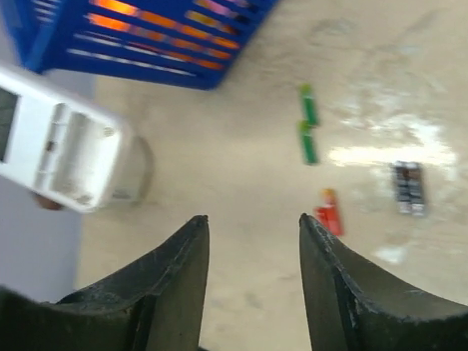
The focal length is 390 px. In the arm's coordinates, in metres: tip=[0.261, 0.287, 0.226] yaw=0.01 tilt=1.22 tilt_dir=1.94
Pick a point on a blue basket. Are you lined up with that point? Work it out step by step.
Blue basket: pixel (159, 6)
Spot straight below the gripper: (441, 239)
Offset right in the image ~ -0.169 m
Offset up in the image ~ 0.203 m
Image right, in the arm's axes = (cos(yaw), sin(yaw)) = (cos(0.01), sin(0.01)) = (1.000, 0.010)
Image up, in the arm's axes = (-sin(yaw), cos(yaw)) = (-0.010, 1.000)
Move = offset right * image right + offset up * image up = -0.169 * (1.000, 0.010) + 0.203 * (-0.010, 1.000) = (-0.171, 0.201) m
Goal = tip + move = (0.261, 0.287) + (-0.171, 0.201) = (0.090, 0.488) m
Distance to move = sqrt((-0.171)**2 + 0.201**2) = 0.264 m
Lined up (within 0.02 m)? 0.264 >= 0.02, so no
